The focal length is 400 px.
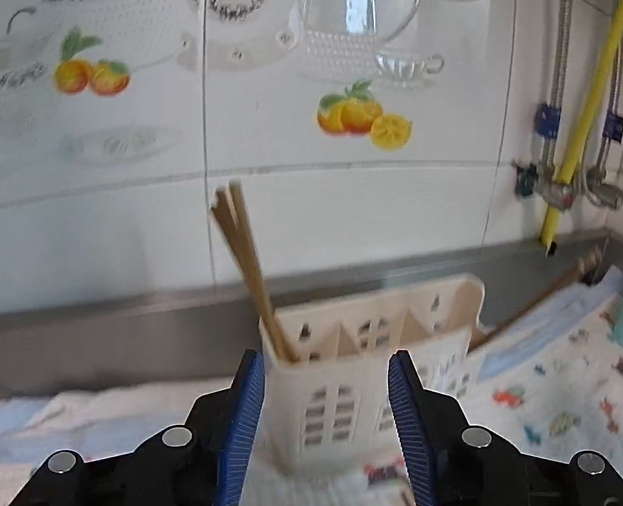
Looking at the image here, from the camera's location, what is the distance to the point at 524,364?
17.05 inches

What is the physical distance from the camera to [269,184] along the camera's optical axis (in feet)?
1.161

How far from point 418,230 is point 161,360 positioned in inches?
12.05

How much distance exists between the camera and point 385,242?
42.5 cm

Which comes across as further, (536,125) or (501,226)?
(501,226)

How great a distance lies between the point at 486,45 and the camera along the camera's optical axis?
1.169 ft

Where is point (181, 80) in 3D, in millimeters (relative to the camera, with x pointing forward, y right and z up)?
(287, -106, 139)

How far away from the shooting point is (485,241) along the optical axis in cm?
47.8

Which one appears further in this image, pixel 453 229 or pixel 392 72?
pixel 453 229

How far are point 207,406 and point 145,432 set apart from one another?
306 millimetres

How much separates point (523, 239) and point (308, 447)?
1.340ft

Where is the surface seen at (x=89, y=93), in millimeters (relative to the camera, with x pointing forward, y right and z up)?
(264, -179, 129)

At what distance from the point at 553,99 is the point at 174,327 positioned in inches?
18.85

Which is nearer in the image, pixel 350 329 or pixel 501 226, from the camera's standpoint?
pixel 350 329

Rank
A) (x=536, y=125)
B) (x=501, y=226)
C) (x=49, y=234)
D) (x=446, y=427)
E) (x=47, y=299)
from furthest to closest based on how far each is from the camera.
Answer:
(x=501, y=226) > (x=536, y=125) > (x=47, y=299) > (x=49, y=234) > (x=446, y=427)

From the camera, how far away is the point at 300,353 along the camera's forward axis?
12.06 inches

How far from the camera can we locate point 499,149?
1.386 feet

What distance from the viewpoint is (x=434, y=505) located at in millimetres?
64

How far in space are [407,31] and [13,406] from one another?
546 millimetres

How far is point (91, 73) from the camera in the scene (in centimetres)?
25.8

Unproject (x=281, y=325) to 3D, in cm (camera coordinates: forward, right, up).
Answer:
(29.2, -2.2, -5.4)

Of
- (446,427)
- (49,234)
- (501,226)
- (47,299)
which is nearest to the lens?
(446,427)

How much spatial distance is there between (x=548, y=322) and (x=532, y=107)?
1.016 feet
